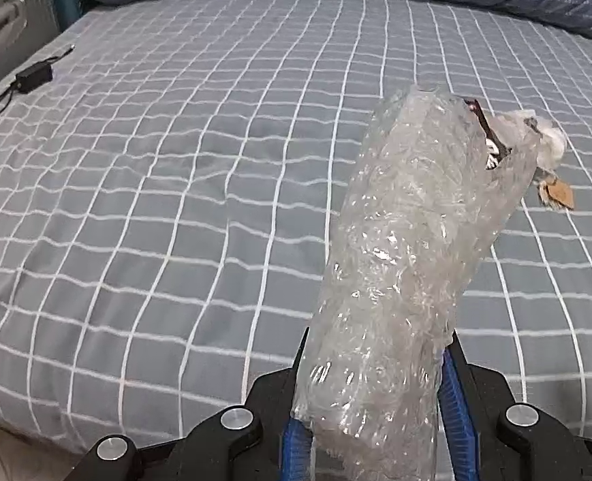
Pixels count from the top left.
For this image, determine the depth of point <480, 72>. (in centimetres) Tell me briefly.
Looking through the camera, point <480, 72> is about 57.2 cm away.
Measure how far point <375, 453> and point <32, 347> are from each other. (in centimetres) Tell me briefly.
Measured point to point, point <375, 453> and point <32, 347> are 32.1 cm apart.
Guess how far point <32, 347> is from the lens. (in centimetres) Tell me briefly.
In camera coordinates, point <32, 347> has a depth of 28.7 cm.
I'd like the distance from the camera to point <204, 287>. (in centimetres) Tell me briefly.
Measured from the camera, point <204, 287> is 31.8 cm away.
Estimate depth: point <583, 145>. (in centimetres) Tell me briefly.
The camera sees point <583, 145> at a depth of 43.1 cm.
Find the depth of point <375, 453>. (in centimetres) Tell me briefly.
The estimated depth of point <375, 453> from the camera is 7.3 cm.
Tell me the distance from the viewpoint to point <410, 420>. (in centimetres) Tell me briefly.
Looking through the camera, point <410, 420> is about 7.5 cm away.
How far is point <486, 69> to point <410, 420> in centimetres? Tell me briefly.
The vector from point <486, 69> to point <410, 420> has a length of 65.3 cm.
